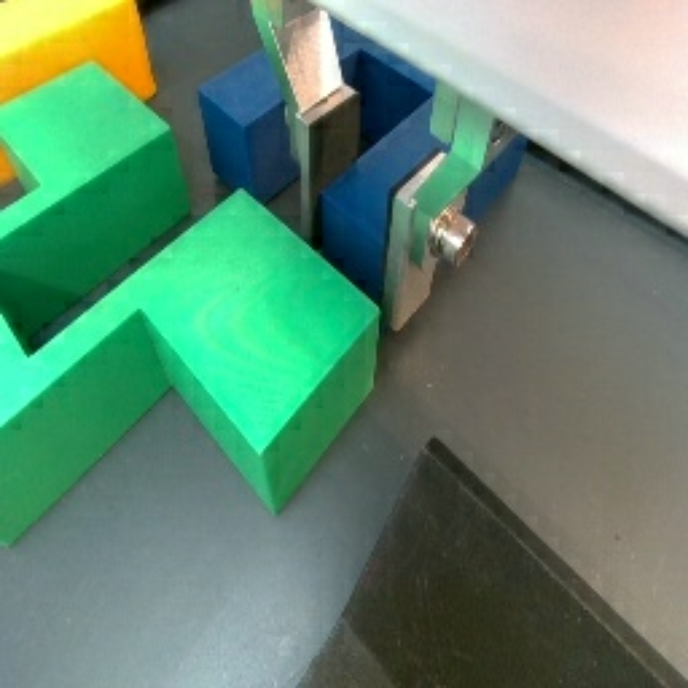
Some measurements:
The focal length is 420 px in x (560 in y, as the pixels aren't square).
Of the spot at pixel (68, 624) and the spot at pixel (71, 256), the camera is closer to the spot at pixel (68, 624).
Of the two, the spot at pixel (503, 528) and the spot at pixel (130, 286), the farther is the spot at pixel (130, 286).
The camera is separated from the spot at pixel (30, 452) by 10.9 centimeters.
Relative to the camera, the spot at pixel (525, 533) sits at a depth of 8.3 centimeters.
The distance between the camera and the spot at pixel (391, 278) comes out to 13.8 centimeters.
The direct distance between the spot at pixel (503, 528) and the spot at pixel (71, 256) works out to 15.2 centimeters.
